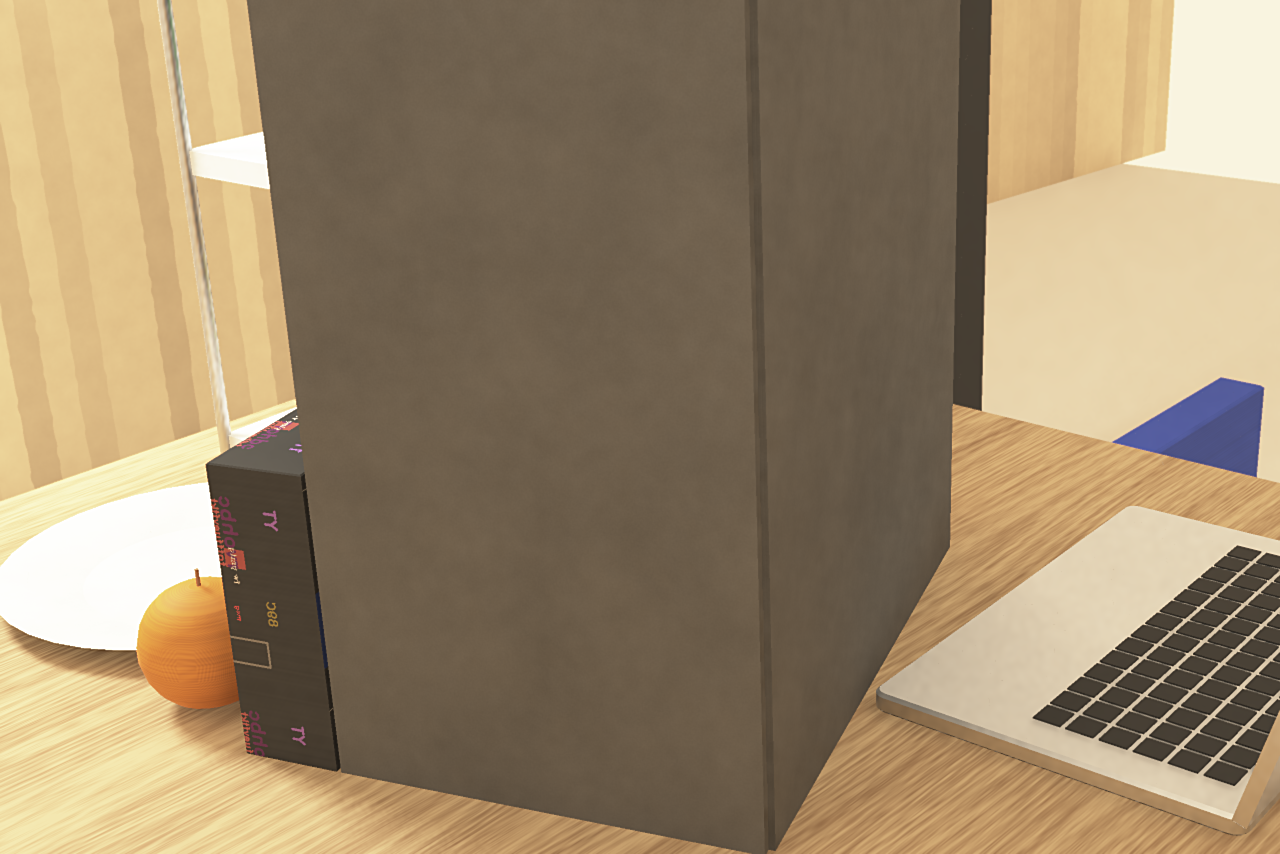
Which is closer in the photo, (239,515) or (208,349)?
(239,515)

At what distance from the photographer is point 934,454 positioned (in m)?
1.103

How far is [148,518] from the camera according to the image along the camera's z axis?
1.255 meters

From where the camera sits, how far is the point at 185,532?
124.4 cm

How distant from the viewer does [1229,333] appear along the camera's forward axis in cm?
414.5

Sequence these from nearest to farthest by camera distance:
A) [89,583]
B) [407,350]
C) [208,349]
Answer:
[407,350] < [89,583] < [208,349]

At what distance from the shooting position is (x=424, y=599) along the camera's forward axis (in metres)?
0.884

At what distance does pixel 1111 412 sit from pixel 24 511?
9.187ft

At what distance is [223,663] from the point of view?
0.983 metres

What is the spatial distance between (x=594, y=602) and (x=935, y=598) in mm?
333

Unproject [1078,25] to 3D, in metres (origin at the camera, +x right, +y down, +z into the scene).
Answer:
(1.348, -1.235, 5.457)

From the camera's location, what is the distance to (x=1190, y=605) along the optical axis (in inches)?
41.56

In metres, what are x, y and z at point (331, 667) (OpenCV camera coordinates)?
(-0.161, 0.125, 0.924)

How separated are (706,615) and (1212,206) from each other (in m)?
4.766

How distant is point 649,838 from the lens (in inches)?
34.53

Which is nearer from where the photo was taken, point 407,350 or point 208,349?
point 407,350

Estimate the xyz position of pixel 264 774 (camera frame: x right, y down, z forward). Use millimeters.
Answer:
(-201, 186, 949)

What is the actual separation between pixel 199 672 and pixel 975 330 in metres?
2.242

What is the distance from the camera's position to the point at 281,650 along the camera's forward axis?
0.932 m

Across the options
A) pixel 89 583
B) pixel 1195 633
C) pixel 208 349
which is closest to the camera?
pixel 1195 633

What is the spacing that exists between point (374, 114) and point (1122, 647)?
20.48 inches

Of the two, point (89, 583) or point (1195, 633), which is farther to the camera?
point (89, 583)

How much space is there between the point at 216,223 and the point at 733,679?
10.029 feet
